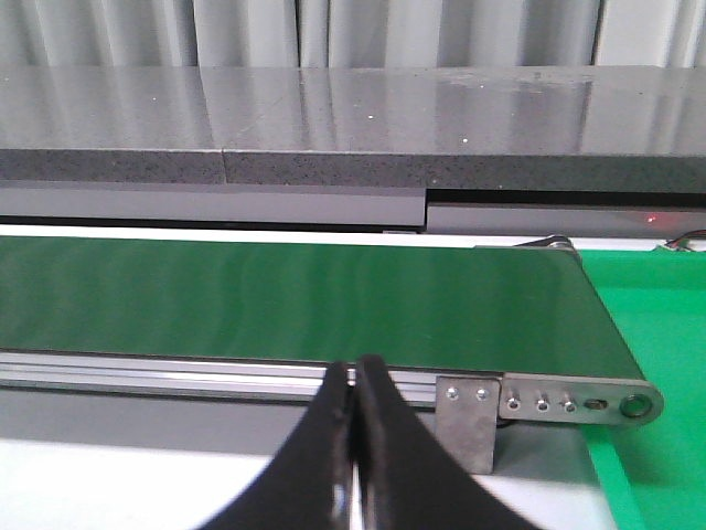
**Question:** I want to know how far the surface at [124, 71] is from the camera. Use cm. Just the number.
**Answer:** 109.4

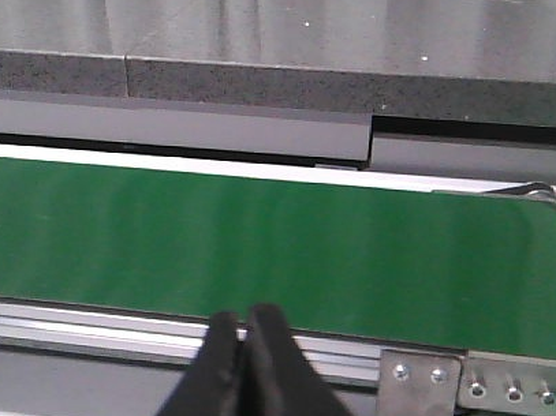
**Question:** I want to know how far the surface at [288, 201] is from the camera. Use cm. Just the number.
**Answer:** 41.1

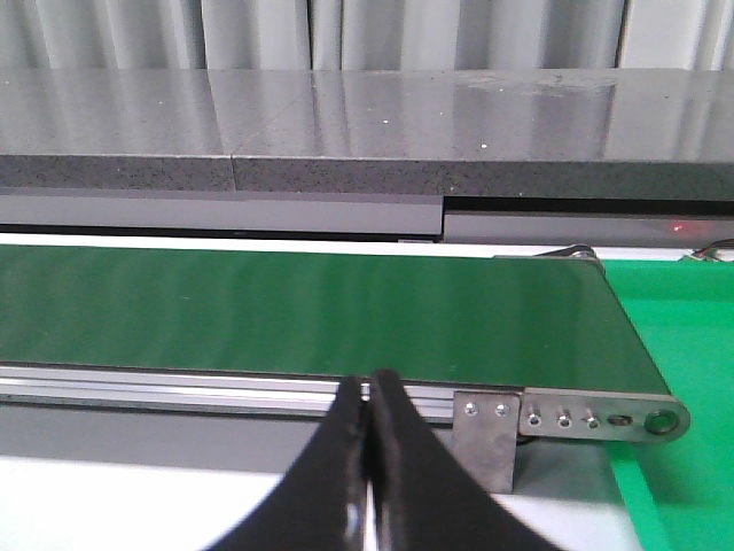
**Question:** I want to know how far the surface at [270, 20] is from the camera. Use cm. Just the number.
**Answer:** 113.5

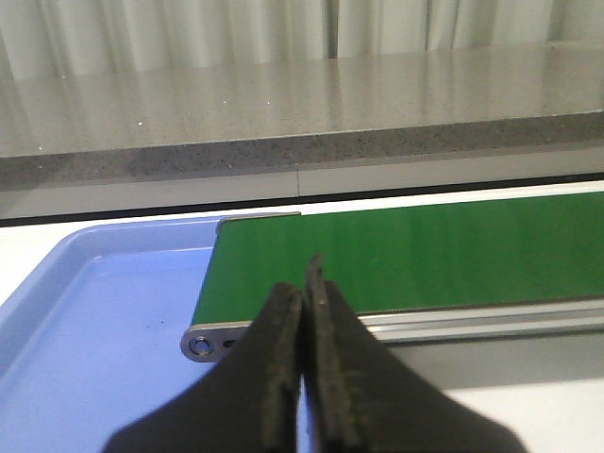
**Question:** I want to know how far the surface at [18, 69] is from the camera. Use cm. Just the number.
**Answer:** 110.7

